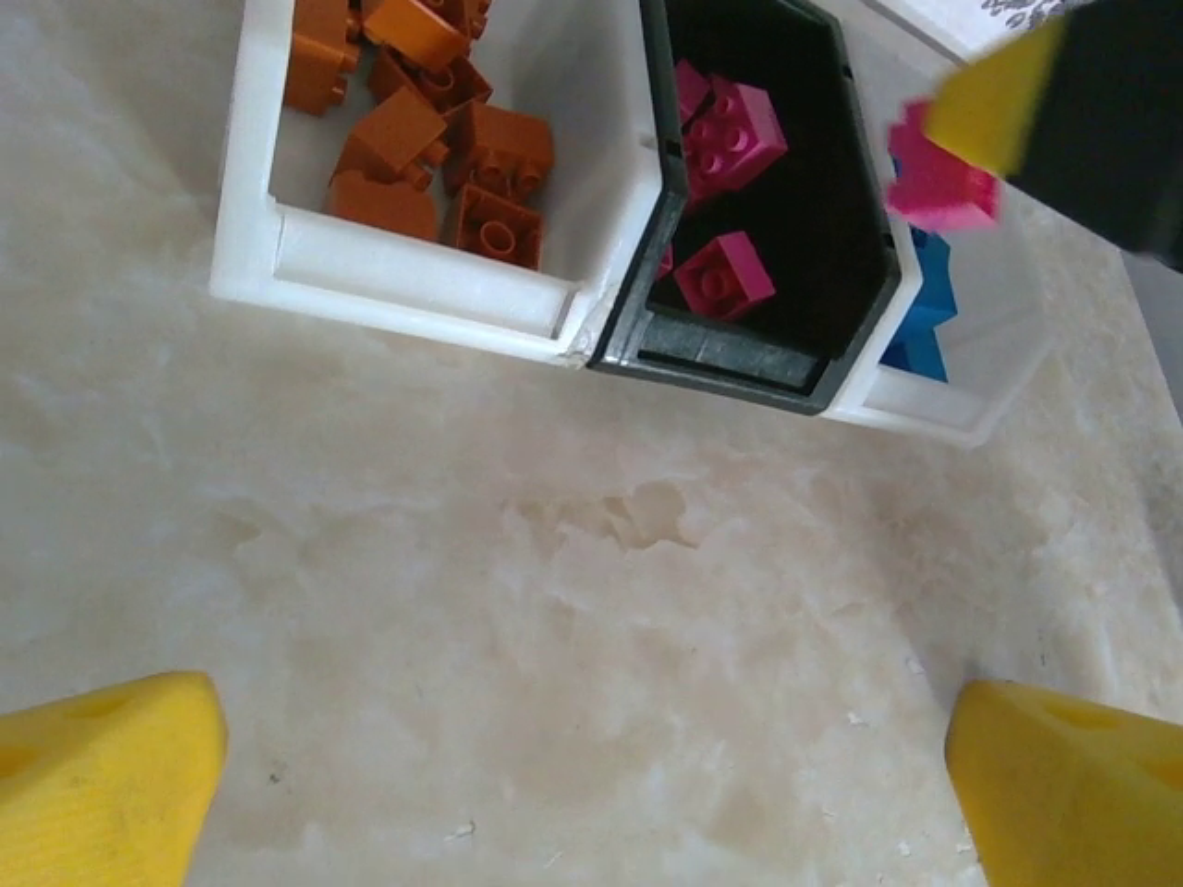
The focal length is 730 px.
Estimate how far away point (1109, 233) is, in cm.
15.7
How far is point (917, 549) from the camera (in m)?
0.37
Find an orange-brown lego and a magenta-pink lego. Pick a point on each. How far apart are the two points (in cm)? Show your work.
Orange-brown lego: at (487, 226), depth ≈ 25.7 cm
Magenta-pink lego: at (725, 281), depth ≈ 31.4 cm
Difference across the image ≈ 9.6 cm
Depth difference = 31.4 - 25.7 = 5.7 cm
Straight-line distance = sqrt(difference across the image^2 + depth difference^2) = sqrt(9.6^2 + 5.7^2) = 11.2 cm
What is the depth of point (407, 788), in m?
0.21
